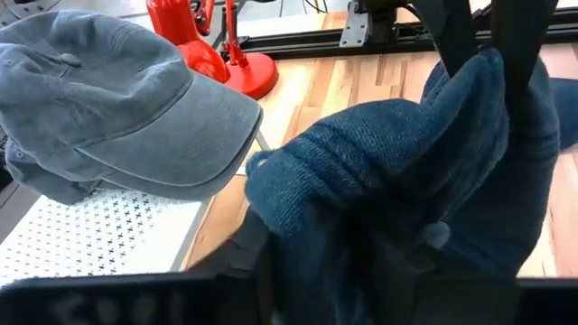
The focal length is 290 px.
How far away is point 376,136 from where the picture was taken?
9.2cm

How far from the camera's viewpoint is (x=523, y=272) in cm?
32.1

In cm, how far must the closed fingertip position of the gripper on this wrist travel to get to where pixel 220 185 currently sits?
19.7

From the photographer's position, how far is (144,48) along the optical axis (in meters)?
0.30

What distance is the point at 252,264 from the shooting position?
0.207 feet

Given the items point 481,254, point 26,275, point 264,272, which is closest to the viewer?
point 264,272

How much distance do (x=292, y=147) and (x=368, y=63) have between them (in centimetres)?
55.7

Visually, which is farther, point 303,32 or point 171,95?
point 303,32

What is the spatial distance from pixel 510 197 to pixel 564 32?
559 mm

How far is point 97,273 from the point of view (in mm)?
275

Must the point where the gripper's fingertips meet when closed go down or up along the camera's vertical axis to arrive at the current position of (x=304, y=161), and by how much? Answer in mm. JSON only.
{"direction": "up", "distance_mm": 20}

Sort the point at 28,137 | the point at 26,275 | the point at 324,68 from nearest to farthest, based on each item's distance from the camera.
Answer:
the point at 28,137 → the point at 26,275 → the point at 324,68

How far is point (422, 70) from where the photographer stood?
0.54 m

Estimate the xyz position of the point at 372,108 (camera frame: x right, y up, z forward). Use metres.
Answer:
(0.028, 0.020, 0.101)

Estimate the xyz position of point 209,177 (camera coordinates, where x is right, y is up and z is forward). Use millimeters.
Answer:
(-79, -11, 282)

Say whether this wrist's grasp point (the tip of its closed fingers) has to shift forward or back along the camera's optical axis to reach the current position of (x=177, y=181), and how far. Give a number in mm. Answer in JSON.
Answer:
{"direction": "forward", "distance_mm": 170}

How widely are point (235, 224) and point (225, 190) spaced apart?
0.07 metres

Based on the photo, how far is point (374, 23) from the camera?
1.870ft

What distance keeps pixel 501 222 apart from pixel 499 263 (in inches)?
0.97

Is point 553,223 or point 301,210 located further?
point 553,223

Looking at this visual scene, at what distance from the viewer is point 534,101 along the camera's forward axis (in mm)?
114

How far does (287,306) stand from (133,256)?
240 millimetres

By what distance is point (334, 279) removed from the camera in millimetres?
101

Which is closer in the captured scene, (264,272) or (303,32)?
(264,272)

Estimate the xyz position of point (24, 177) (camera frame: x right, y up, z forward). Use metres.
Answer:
(-0.290, -0.013, 0.315)

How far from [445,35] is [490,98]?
26 millimetres

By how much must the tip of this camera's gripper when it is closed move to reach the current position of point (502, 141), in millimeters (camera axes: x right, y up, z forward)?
(71, 28, 2)
